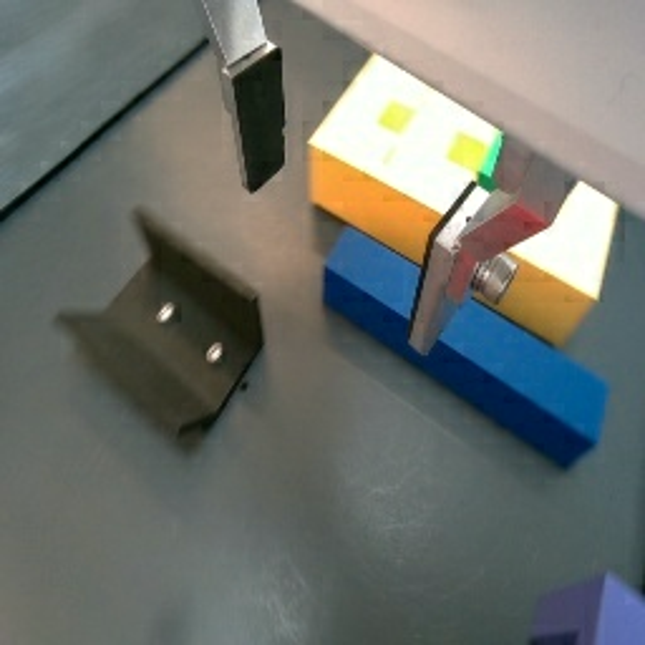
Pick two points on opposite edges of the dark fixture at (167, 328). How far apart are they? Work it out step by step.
Physical span ≈ 12.1 cm
Edge pixels: (120, 293), (241, 384)
Span in pixels = √((241 − 120)² + (384 − 293)²) = 151 px
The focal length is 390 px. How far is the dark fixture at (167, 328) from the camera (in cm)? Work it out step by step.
Depth = focal length × physical span ÷ span in pixels = 390 × 12.1 ÷ 151 = 31.3 cm
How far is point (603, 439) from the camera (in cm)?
27.8
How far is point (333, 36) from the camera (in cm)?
50.0
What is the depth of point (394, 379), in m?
0.297
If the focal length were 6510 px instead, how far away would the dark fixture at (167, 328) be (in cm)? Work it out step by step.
Depth = focal length × physical span ÷ span in pixels = 6510 × 12.1 ÷ 151 = 521.7 cm
